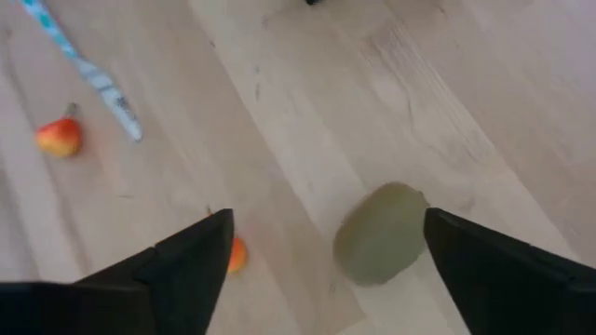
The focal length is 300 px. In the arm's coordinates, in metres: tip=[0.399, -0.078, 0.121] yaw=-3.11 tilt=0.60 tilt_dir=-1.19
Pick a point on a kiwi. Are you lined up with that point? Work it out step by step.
Kiwi: at (381, 234)
Spot straight below the gripper: (346, 223)
Offset right in the image ~ 0.021 m
Offset up in the image ~ -0.007 m
Image right, in the arm's axes = (cos(yaw), sin(yaw)) = (cos(-3.11), sin(-3.11)) = (-1.000, -0.032)
Image up, in the arm's axes = (-sin(yaw), cos(yaw)) = (0.032, -1.000)
Move = offset right * image right + offset up * image up = 0.021 * (-1.000, -0.032) + (-0.007) * (0.032, -1.000) = (-0.021, 0.006) m
Target = tip + move = (0.399, -0.078) + (-0.021, 0.006) = (0.378, -0.072) m
Distance to move = sqrt((-0.021)**2 + 0.006**2) = 0.022 m
Lined up (within 0.02 m)? 0.022 >= 0.02, so no
